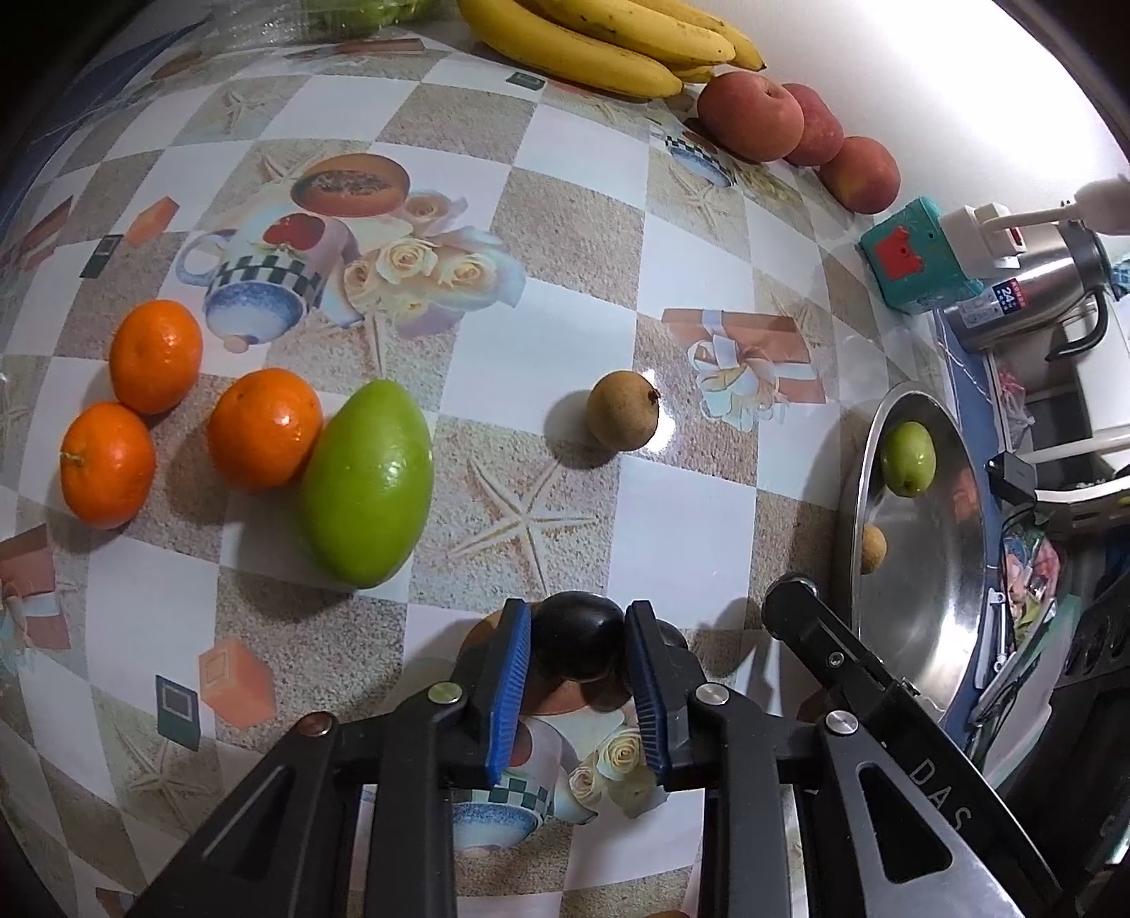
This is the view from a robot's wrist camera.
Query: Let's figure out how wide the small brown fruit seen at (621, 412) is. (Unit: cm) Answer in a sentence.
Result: The true width of the small brown fruit seen at (621, 412) is 2 centimetres.
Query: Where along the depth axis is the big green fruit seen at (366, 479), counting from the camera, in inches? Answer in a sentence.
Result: The range from the camera to the big green fruit seen at (366, 479) is 4 inches.
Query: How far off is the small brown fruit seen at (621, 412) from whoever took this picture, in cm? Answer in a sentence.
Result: In camera coordinates, the small brown fruit seen at (621, 412) has a depth of 13 centimetres.
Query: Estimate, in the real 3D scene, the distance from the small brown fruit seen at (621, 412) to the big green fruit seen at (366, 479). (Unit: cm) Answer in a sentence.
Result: The direct distance between the small brown fruit seen at (621, 412) and the big green fruit seen at (366, 479) works out to 8 centimetres.
